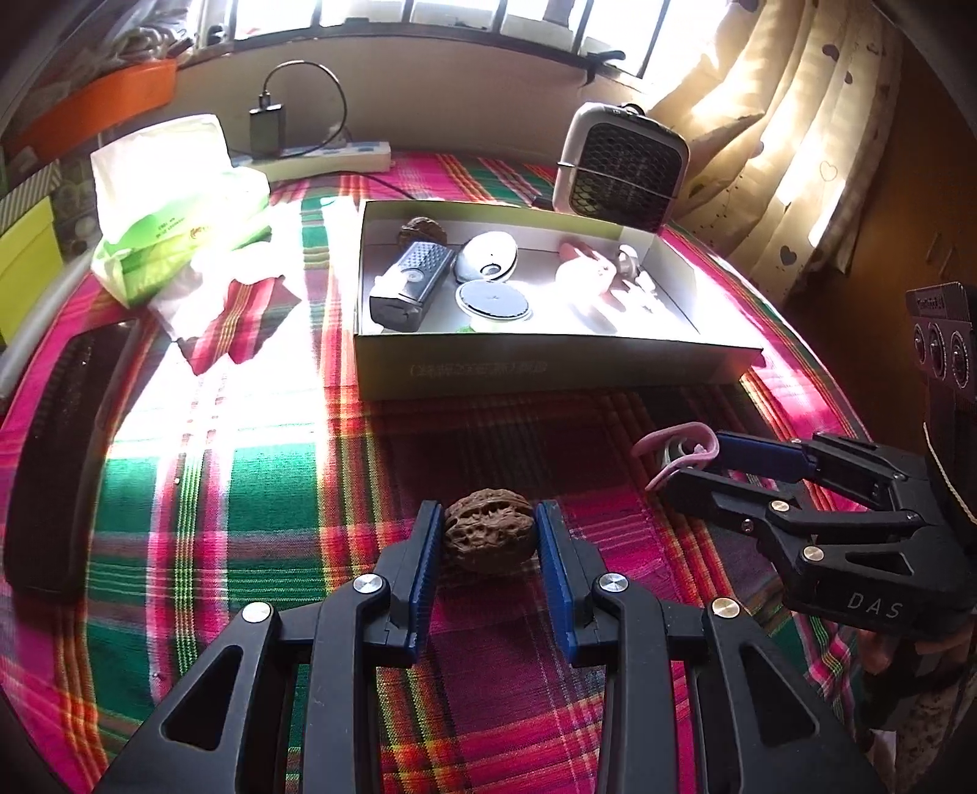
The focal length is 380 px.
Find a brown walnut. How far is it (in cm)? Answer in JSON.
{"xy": [488, 528], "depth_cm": 10.5}
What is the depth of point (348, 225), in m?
0.25
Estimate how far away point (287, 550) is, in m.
0.11
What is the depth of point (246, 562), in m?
0.10
